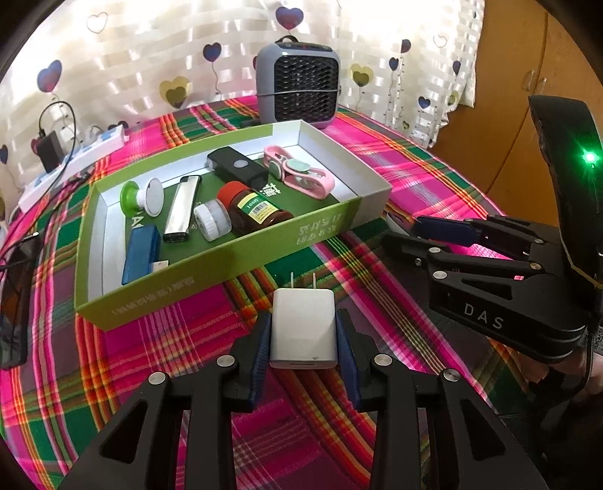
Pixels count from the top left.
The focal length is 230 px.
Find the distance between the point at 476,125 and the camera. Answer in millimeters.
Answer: 602 millimeters
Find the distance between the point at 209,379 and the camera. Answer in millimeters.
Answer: 65 millimeters
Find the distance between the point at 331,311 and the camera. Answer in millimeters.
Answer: 115 millimeters
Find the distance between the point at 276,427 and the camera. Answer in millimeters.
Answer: 97 millimeters
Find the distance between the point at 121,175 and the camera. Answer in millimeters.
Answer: 168 millimeters
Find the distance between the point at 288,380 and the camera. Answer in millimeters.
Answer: 113 millimeters
